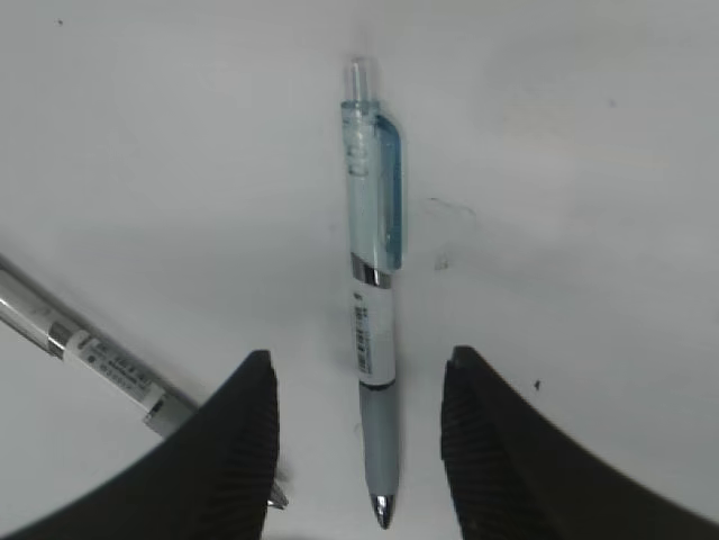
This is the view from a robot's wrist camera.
Relative to the camera, the spot at pixel 542,19 sits at a depth of 5.7 inches.
Of the spot at pixel 490,270 and the spot at pixel 116,471, the camera is closer to the spot at pixel 490,270.
The distance between the lens and the spot at pixel 106,174 is 6.6 inches.
In camera coordinates, the spot at pixel 119,71 has a depth of 6.2 inches.
